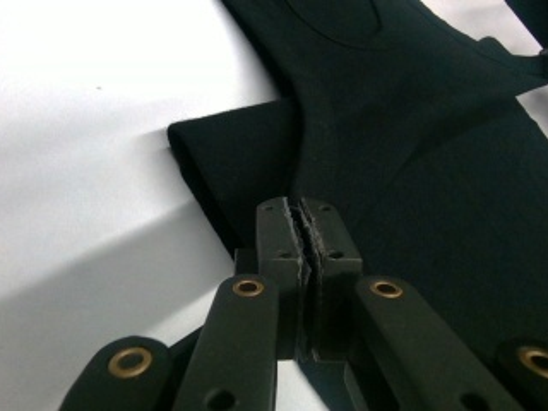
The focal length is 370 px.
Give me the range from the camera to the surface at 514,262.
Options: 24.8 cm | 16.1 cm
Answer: 24.8 cm
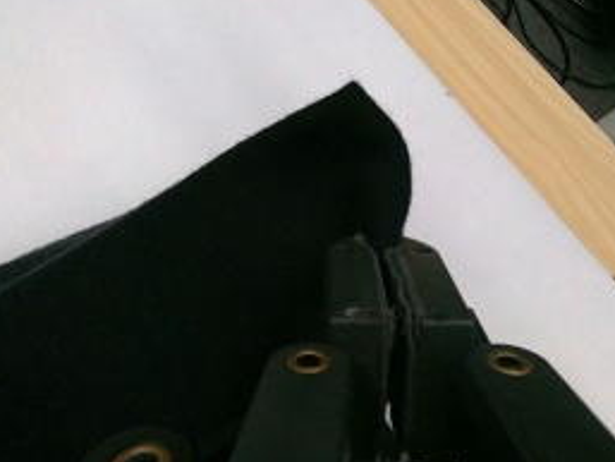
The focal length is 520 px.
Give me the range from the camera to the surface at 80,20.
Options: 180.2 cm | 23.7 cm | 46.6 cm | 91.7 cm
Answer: 23.7 cm
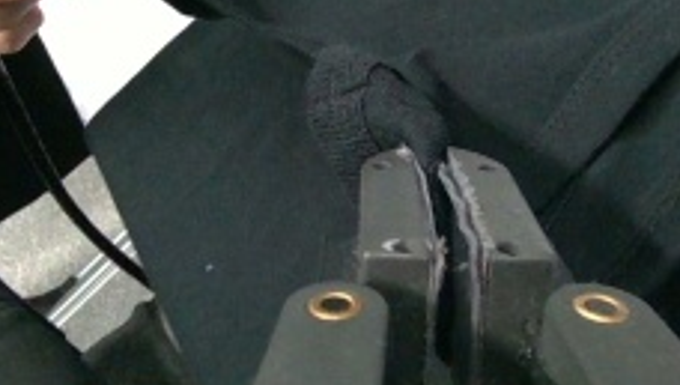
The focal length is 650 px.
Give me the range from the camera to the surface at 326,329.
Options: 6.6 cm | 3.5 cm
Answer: 6.6 cm
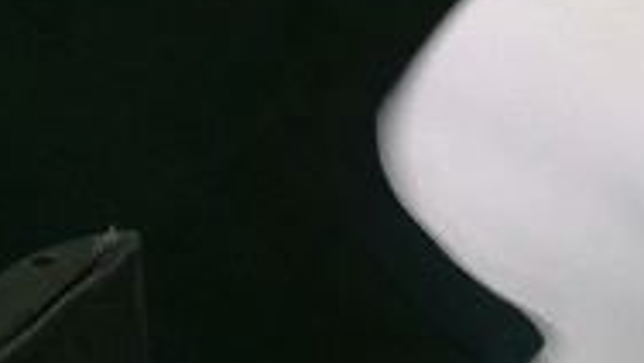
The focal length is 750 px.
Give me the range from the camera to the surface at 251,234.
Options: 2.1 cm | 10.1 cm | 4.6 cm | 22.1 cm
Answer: 22.1 cm
